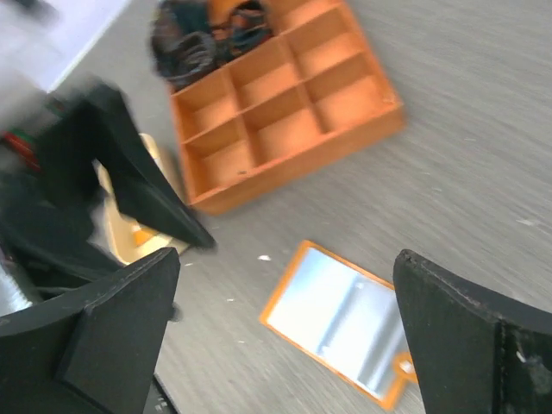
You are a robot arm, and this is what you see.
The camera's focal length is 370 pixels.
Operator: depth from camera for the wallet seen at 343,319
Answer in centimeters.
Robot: 37.1cm
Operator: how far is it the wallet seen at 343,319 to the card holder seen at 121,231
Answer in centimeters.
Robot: 31.8cm
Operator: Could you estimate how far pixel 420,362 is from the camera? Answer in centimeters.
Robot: 11.8cm
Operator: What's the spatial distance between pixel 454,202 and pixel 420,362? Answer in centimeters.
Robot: 29.1cm
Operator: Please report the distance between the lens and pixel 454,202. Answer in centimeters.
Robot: 37.1cm
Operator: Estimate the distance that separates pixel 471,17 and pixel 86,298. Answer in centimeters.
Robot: 49.8cm
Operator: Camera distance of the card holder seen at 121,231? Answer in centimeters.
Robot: 50.9cm
